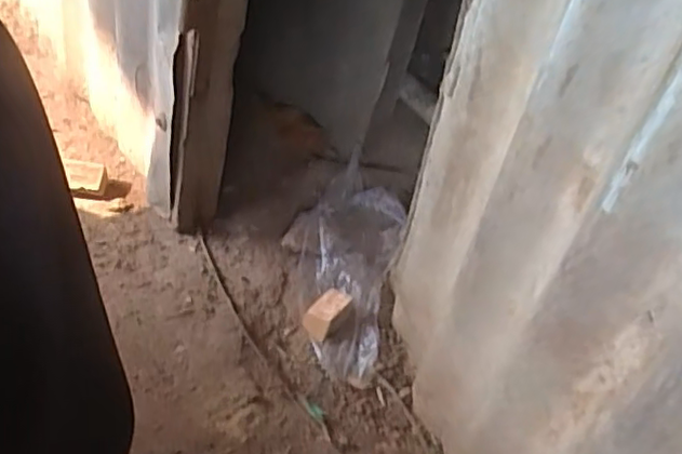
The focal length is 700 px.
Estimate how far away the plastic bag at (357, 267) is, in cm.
71.9
